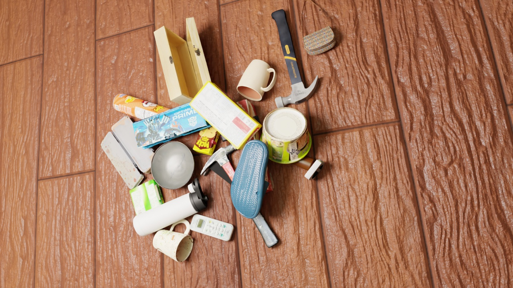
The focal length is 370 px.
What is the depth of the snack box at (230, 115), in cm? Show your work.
Opposite edges: (198, 91), (249, 137)
Physical size ≈ 19.4 cm
Size in the image = √((249 − 198)² + (137 − 91)²) = 69 px
Distance from the camera = focal length × physical size ÷ size in the image = 370 × 19.4 ÷ 69 = 104.0 cm
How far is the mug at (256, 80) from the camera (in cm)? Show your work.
Opposite edges: (267, 63), (244, 97)
Physical size ≈ 12.3 cm
Size in the image = √((267 − 244)² + (97 − 63)²) = 41 px
Distance from the camera = focal length × physical size ÷ size in the image = 370 × 12.3 ÷ 41 = 111.0 cm
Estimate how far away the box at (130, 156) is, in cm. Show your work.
Opposite edges: (113, 125), (149, 173)
Physical size ≈ 20.0 cm
Size in the image = √((149 − 113)² + (173 − 125)²) = 60 px
Distance from the camera = focal length × physical size ÷ size in the image = 370 × 20.0 ÷ 60 = 123.3 cm
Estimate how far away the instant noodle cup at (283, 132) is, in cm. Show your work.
Opposite edges: (286, 107), (286, 163)
Physical size ≈ 15.7 cm
Size in the image = 163 − 107 = 56 px
Distance from the camera = focal length × physical size ÷ size in the image = 370 × 15.7 ÷ 56 = 103.7 cm
